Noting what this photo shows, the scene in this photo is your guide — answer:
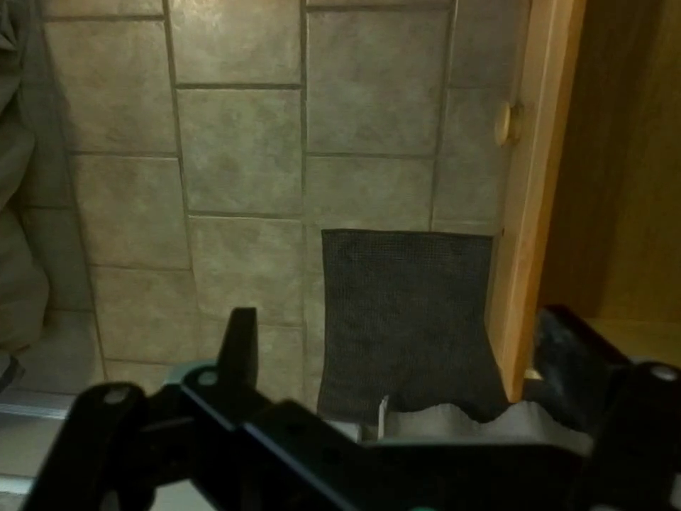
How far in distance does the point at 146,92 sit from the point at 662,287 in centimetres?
115.8

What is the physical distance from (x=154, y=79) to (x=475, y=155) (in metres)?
0.80

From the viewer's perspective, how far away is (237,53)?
121.3cm

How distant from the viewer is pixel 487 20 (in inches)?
43.39

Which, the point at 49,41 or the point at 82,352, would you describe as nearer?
the point at 49,41

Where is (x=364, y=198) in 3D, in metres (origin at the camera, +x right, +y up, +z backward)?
(0.059, 0.143, -1.312)

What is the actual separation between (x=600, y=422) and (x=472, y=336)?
1347 millimetres

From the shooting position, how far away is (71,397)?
171.4cm

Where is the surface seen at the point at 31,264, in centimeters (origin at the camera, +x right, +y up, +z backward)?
(-88.2, -2.5, -142.2)

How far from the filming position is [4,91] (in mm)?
1233

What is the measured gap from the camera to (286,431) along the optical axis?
0.09 metres

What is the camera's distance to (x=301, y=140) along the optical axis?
1277 mm

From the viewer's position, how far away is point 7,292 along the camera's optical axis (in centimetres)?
134.8

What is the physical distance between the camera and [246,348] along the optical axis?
0.426ft

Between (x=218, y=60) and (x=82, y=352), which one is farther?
(x=82, y=352)

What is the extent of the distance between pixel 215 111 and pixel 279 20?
26.4cm

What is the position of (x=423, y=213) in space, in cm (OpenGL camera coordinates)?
(20.4, 10.2, -130.7)

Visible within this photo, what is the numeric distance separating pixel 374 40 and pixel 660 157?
0.73 m

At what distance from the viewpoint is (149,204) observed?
1.40 metres

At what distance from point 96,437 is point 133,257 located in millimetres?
1481
